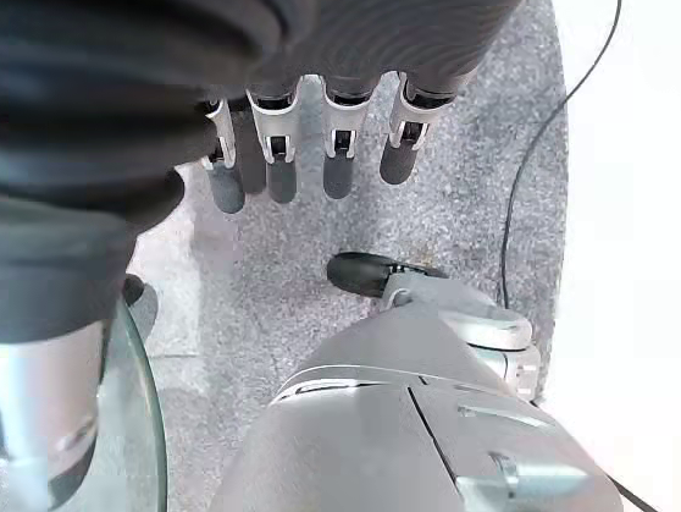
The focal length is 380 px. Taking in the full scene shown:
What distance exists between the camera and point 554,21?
68.7cm

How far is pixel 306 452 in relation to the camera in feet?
0.37

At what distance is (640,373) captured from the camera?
639 mm

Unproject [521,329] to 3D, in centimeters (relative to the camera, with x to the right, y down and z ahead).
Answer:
(15.2, 6.3, 34.2)

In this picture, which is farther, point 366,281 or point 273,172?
point 366,281

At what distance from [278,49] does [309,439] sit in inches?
4.17

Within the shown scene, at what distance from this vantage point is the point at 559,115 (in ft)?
2.16

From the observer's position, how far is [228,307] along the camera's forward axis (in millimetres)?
679

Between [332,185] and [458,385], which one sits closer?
[458,385]

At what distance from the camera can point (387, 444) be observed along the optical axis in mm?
116

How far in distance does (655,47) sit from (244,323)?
80.9cm

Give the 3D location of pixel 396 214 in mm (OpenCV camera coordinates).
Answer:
(91, -68, 661)

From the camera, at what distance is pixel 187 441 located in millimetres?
672

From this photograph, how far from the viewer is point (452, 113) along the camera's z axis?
668mm

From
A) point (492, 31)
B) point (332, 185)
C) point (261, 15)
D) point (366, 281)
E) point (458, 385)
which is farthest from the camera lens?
point (366, 281)

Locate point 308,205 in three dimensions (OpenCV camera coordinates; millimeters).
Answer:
(-58, -87, 679)

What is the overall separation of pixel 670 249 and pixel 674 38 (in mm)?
339

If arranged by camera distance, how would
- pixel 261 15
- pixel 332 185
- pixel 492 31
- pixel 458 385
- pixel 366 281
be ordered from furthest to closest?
pixel 366 281
pixel 332 185
pixel 458 385
pixel 492 31
pixel 261 15

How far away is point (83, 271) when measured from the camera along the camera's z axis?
0.147ft

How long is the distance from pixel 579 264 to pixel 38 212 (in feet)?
2.41

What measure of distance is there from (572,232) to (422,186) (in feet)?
0.80

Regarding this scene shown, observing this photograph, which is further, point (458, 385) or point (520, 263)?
point (520, 263)

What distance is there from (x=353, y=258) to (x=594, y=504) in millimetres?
545
